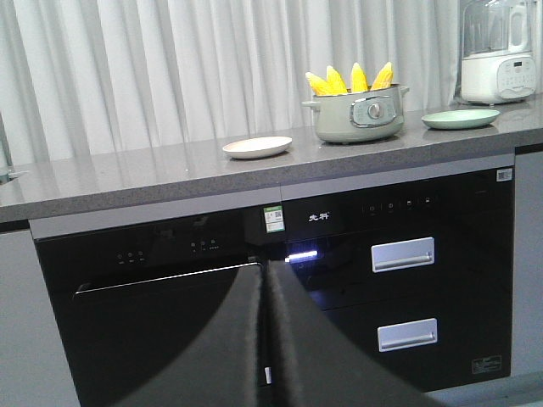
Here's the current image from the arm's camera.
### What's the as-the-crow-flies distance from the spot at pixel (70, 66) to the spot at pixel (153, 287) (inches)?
36.6 in

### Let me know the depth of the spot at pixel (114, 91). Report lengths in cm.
154.0 cm

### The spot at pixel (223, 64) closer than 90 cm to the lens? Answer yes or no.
no

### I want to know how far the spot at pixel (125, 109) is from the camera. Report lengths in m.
1.560 m

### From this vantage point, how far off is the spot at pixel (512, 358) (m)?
1.210 m

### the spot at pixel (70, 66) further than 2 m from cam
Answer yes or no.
no

